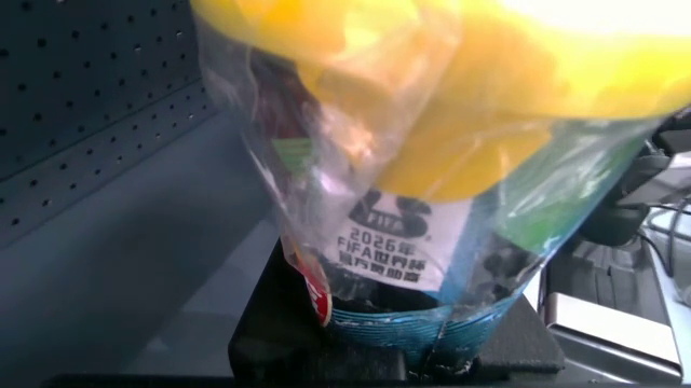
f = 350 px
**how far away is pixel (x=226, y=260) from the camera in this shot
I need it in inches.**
approx. 12.6 in

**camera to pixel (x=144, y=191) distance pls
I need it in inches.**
approx. 14.0 in

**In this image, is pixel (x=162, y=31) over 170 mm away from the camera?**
yep

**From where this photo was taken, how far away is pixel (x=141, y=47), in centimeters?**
approx. 32.6 cm

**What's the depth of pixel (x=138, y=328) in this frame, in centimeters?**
approx. 26.1 cm

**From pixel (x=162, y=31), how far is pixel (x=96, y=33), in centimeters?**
approx. 7.0 cm

